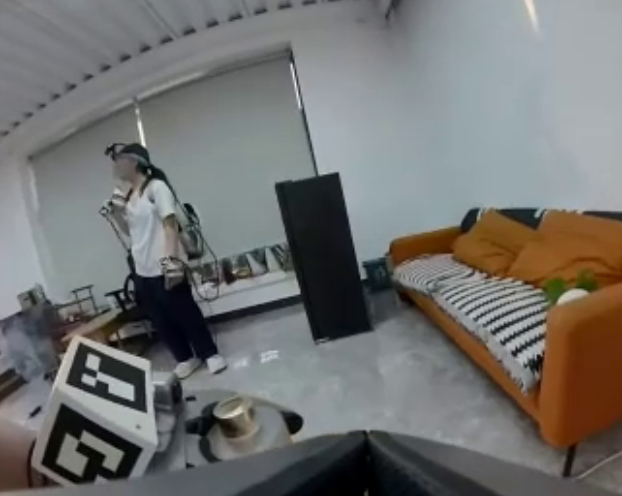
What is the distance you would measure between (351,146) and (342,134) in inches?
6.13

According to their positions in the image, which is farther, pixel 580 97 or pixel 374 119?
pixel 374 119

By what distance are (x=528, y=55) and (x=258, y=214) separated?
2.77m

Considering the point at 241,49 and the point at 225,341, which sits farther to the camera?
the point at 241,49

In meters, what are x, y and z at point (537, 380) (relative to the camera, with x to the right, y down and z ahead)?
(0.552, 0.319, 0.536)

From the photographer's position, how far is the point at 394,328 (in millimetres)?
1873

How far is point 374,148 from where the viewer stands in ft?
9.66

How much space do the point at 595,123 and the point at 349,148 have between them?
7.622ft

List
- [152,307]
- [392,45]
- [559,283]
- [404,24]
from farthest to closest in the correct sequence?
1. [392,45]
2. [404,24]
3. [152,307]
4. [559,283]

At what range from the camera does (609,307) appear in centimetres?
43.0

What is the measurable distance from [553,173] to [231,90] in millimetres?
3165

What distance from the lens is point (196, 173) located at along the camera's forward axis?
3260 millimetres

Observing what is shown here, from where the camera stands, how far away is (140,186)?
1.92 metres

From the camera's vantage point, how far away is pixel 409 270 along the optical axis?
72.77 inches

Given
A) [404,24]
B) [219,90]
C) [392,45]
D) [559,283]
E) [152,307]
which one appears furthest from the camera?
[219,90]

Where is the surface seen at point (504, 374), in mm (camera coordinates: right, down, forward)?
(586, 382, 713)

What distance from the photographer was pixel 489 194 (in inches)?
70.44

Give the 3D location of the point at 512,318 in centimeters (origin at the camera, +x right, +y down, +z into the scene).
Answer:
(66.8, 22.5, 80.8)

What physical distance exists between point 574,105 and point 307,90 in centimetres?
253.1

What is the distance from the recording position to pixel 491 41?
136.5 cm

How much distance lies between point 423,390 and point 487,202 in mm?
1402

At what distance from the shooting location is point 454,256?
1.72 metres

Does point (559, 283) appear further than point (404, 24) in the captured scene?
No
